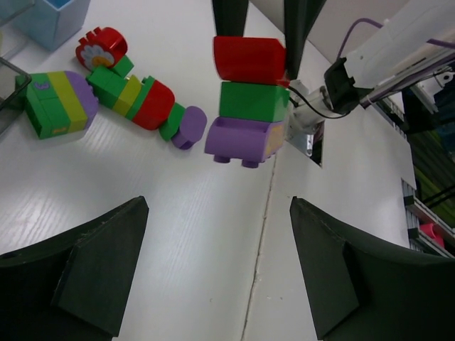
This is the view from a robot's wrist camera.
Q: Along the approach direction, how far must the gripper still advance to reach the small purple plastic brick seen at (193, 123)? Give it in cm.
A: About 23.6 cm
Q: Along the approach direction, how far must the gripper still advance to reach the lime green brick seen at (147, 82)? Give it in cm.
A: About 26.3 cm
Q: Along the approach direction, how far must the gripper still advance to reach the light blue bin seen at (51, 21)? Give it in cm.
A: About 25.0 cm
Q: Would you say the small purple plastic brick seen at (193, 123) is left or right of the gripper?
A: Left
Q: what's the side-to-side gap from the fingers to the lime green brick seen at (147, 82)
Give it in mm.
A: 106 mm left
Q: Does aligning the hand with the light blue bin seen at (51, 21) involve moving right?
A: No
